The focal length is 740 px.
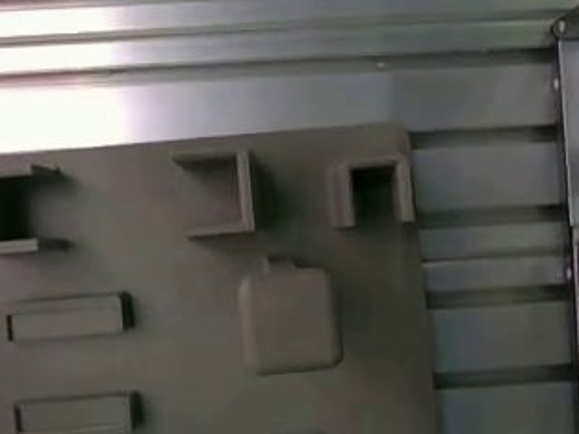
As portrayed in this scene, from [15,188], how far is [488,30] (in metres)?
0.244

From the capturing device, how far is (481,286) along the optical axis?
364 millimetres

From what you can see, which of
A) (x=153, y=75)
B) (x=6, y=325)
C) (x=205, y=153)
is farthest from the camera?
(x=153, y=75)

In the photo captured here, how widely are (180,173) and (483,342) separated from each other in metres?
0.169

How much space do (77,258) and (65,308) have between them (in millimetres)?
25

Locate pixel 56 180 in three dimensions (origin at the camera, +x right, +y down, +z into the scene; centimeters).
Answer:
(-11.2, -1.7, 35.2)

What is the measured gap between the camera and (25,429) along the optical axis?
13.37 inches

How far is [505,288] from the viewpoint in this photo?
36.5cm

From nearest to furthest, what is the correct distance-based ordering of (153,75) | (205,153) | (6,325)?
(205,153) < (6,325) < (153,75)

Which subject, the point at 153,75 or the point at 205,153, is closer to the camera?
the point at 205,153

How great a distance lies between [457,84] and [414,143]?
36 millimetres

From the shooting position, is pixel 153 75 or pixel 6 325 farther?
pixel 153 75

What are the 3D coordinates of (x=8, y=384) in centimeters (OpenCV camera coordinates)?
(-13.4, 8.0, 34.9)

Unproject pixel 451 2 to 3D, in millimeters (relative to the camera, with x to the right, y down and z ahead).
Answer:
(81, -107, 365)

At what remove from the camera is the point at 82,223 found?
351 mm

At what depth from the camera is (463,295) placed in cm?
36.5

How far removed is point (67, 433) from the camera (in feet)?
1.106

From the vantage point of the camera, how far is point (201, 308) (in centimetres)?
35.2

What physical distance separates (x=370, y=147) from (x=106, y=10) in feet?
0.479

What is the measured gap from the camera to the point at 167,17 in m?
0.360

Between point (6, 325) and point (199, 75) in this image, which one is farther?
point (199, 75)

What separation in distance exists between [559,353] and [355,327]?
10.3 centimetres

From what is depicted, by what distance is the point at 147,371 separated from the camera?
1.150 feet
